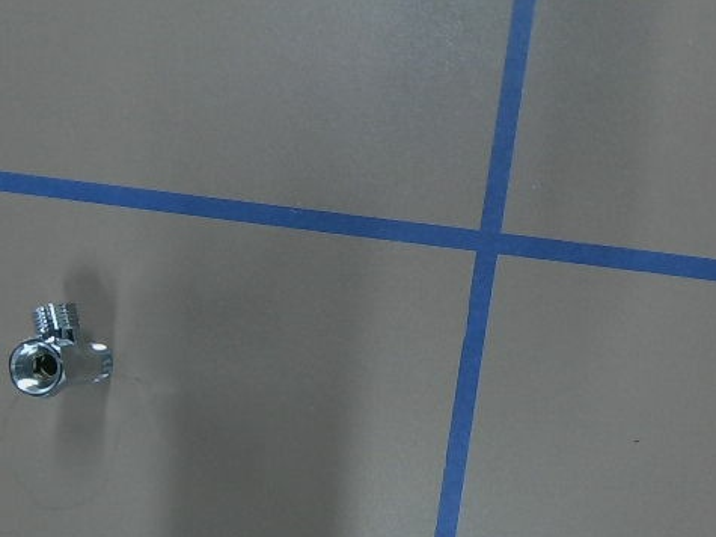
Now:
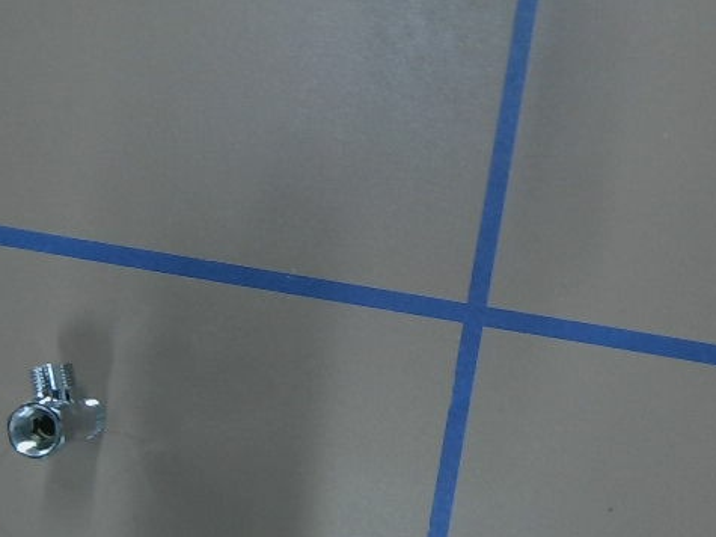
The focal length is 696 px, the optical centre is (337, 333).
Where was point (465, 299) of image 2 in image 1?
[477, 226]
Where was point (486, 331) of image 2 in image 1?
[500, 258]
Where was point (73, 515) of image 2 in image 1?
[85, 460]
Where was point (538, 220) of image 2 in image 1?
[553, 140]
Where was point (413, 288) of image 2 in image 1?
[423, 217]
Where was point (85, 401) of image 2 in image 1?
[91, 345]
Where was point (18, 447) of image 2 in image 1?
[19, 384]
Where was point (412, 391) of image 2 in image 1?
[424, 324]
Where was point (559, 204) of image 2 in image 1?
[576, 122]
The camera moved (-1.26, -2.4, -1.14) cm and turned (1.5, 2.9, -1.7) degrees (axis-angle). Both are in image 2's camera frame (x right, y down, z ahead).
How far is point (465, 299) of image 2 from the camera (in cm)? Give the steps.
Same point in image 1: (477, 226)
Lens distortion: small
Without the rotation = (477, 226) rotated by (-1.5, -2.9, 1.7) degrees = (443, 249)
Parallax in y = 249 − 299 = -50 px
Pixels from centre = 249 − 333 = -84 px
Depth = (focal length × move down − pixels from centre × move ahead) ÷ parallax = (696 × (-2.4) − (-84) × (-1.14)) ÷ (-50) = (-1670.4 − 95.76) ÷ (-50) = -1766.16 ÷ (-50) = 35.3 cm
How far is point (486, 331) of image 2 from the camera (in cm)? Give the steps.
Same point in image 1: (500, 258)
Lens distortion: small
Without the rotation = (500, 258) rotated by (-1.5, -2.9, 1.7) degrees = (465, 281)
Parallax in y = 281 − 331 = -50 px
Pixels from centre = 281 − 333 = -52 px
Depth = (focal length × move down − pixels from centre × move ahead) ÷ parallax = (696 × (-2.4) − (-52) × (-1.14)) ÷ (-50) = (-1670.4 − 59.28) ÷ (-50) = -1729.68 ÷ (-50) = 34.6 cm
